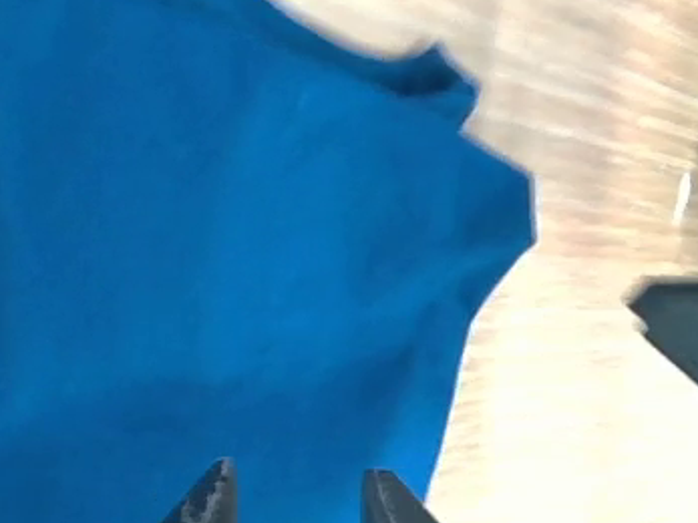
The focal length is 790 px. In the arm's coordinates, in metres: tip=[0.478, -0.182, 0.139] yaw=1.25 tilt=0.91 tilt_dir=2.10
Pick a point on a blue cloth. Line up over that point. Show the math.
Blue cloth: at (194, 232)
Spot straight below the gripper: (73, 374)
Gap right in the image ≈ 0.038 m
Gap up in the image ≈ 0.039 m
Image right, in the arm's axes = (cos(yaw), sin(yaw)) = (cos(1.25), sin(1.25)) = (0.315, 0.949)
Image up, in the arm's axes = (-sin(yaw), cos(yaw)) = (-0.949, 0.315)
Move = gap right × image right + gap up × image up = 0.038 × (0.315, 0.949) + 0.039 × (-0.949, 0.315) = (-0.025, 0.048) m
New position = tip + move = (0.478, -0.182) + (-0.025, 0.048) = (0.453, -0.134) m
Distance to move = √((-0.025)² + 0.048²) = 0.054 m
Already lined up (within 0.02 m)? 0.054 ≥ 0.02, so no
